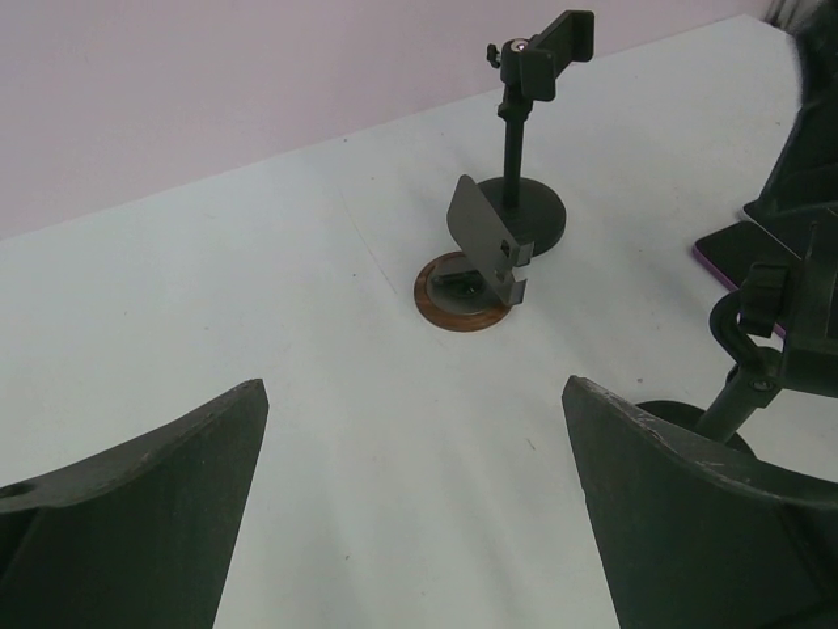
<question>Is the fingertip distance to the brown disc shorter than 640 millimeters? Yes or no?</question>
<answer>Yes</answer>
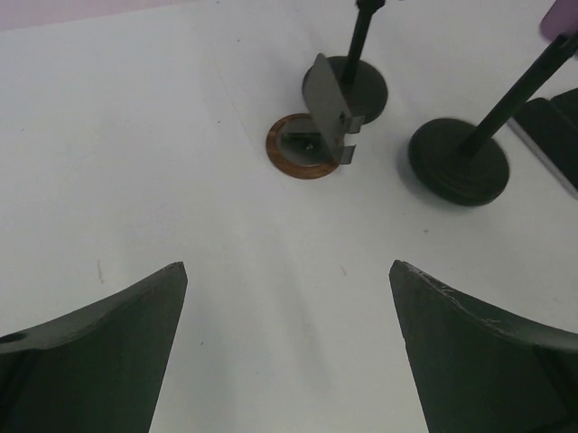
<question>Is the fingertip distance to the wooden disc shorter than 400 millimeters? Yes or no?</question>
<answer>Yes</answer>
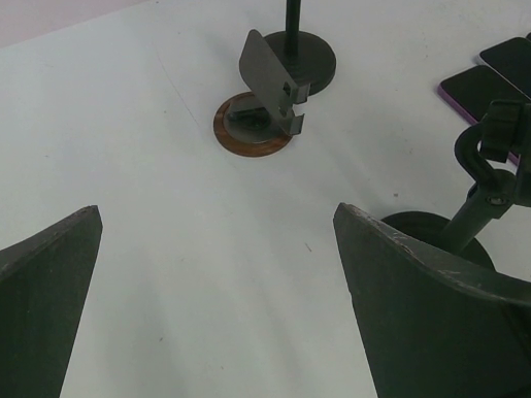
<question>Is the fingertip distance to the brown disc shorter than 120 millimeters? Yes or no?</question>
<answer>No</answer>
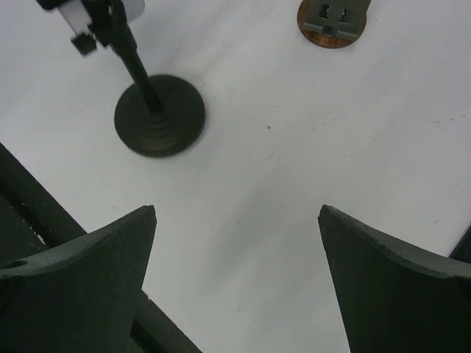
<question>Is the fingertip distance to the grey bracket near column 339, row 18 shorter than 200 millimeters? Yes or no?</question>
<answer>No</answer>
